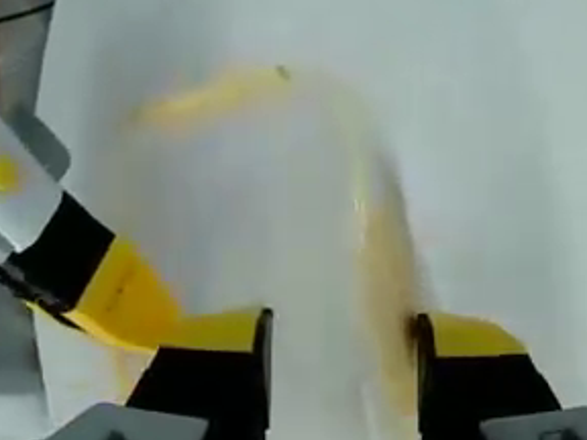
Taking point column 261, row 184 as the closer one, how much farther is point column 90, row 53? 6.7 cm
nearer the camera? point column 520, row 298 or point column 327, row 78 point column 520, row 298
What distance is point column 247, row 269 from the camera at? 22.4 cm
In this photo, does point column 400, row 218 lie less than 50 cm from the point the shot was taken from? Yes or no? yes
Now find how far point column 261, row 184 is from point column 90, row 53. 18.9 cm
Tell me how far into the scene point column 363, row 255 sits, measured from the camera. 20.3 cm
